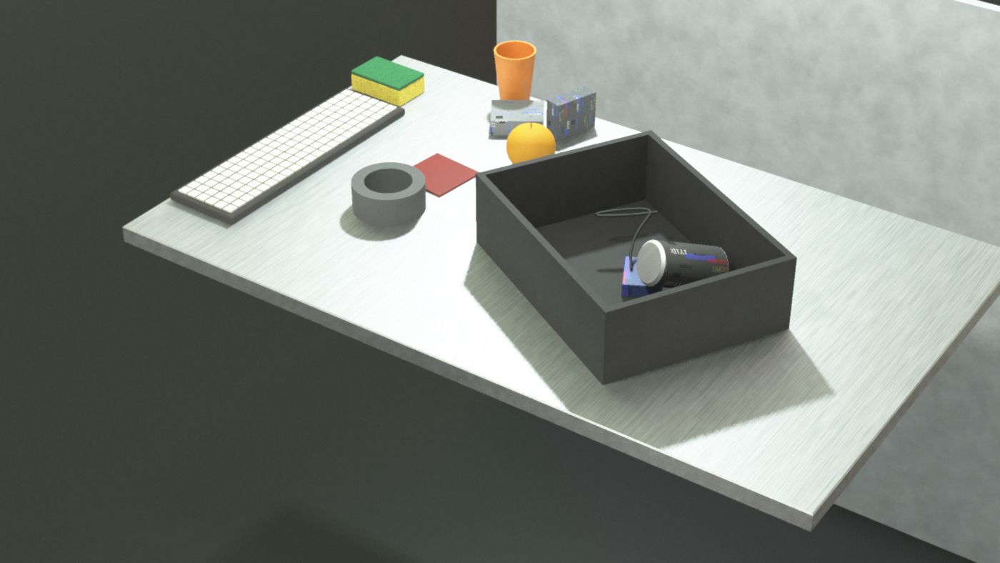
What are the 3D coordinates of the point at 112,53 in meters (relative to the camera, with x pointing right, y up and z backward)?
(-1.151, 0.676, -5.188)

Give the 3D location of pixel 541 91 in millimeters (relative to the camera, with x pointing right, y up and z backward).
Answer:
(81, 377, -3454)

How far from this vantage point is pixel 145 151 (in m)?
4.703

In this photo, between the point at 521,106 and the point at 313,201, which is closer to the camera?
the point at 313,201

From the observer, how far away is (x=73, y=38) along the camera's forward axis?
17.308 ft

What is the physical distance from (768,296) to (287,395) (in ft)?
5.409

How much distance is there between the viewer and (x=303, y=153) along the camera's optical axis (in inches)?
112.01

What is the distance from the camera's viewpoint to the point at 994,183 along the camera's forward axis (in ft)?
9.733

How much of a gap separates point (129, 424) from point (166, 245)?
1.177m

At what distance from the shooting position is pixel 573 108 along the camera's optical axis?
2.901 metres

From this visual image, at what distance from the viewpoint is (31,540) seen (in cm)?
343.2

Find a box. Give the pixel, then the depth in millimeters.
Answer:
(571, 112), 2902 millimeters

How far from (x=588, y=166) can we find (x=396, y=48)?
2.640 meters

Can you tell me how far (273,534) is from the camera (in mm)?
3445

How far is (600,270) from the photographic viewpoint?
8.478ft

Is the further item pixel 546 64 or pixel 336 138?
pixel 546 64

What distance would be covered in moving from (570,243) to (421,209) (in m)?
0.244

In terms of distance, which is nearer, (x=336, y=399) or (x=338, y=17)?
(x=336, y=399)
